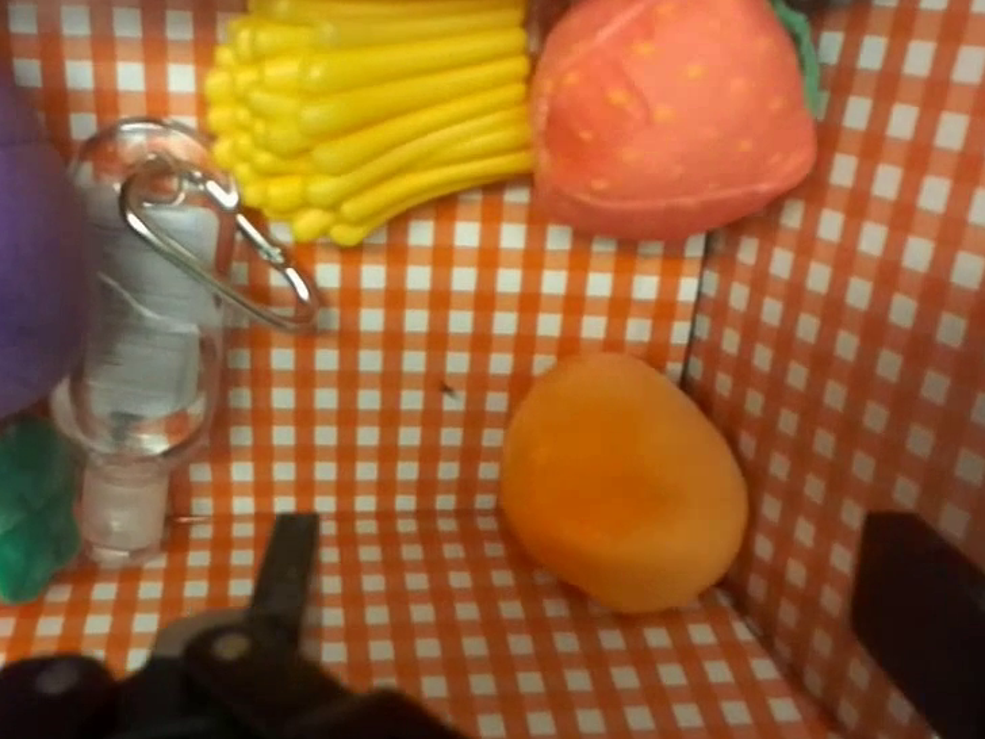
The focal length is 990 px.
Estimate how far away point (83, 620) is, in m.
0.225
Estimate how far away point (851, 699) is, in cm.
20.6
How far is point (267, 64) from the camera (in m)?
0.190
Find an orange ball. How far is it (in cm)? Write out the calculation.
Location: (621, 485)
Edge pixels: (517, 407), (729, 563)
Apparent span = sqrt((729 - 517)^2 + (563 - 407)^2) = 263 px
Real span: about 5.9 cm
Distance from the camera = focal length * real span / apparent span = 990 * 5.9 / 263 = 22.2 cm
